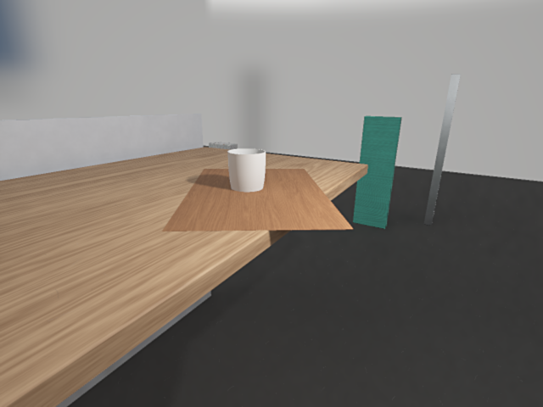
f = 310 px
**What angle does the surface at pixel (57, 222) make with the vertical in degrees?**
90°

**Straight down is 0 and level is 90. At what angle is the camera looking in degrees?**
72°

